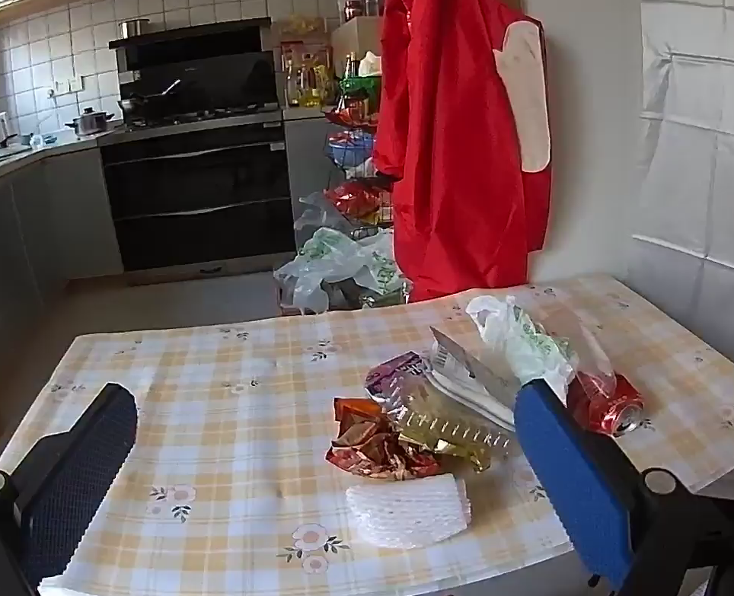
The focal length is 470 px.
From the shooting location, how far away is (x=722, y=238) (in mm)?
810

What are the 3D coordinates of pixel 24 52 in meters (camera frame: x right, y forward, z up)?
(-2.019, 1.942, 1.426)

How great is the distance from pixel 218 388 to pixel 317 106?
1685mm

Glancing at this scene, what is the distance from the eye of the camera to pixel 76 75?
2103mm

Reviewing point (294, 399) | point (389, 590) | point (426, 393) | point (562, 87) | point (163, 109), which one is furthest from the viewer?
point (163, 109)

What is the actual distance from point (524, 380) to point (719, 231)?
65.8 cm

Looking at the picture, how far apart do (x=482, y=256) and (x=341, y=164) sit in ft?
2.933

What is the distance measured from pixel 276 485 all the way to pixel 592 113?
2.942 feet

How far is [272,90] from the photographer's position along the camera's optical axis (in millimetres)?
2334

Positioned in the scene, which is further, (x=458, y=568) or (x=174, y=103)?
(x=174, y=103)

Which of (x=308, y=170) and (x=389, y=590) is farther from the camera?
(x=308, y=170)

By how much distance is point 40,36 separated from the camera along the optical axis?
6.347ft

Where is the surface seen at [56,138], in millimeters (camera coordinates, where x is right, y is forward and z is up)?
(-1661, 2011, 828)

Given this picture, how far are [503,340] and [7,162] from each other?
76.44 inches

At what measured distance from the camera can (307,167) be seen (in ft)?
6.912

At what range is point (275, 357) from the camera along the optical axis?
2.585 ft

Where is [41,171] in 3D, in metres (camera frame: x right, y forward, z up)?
(-1.536, 1.771, 0.570)

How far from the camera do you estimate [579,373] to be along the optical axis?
1.853 ft

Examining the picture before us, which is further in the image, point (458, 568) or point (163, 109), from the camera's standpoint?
point (163, 109)

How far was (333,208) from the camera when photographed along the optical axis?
69.65 inches

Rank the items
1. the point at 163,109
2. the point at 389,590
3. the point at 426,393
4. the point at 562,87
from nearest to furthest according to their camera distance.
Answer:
1. the point at 389,590
2. the point at 426,393
3. the point at 562,87
4. the point at 163,109

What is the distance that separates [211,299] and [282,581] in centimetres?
177.1

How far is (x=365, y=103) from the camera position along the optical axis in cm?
152.8
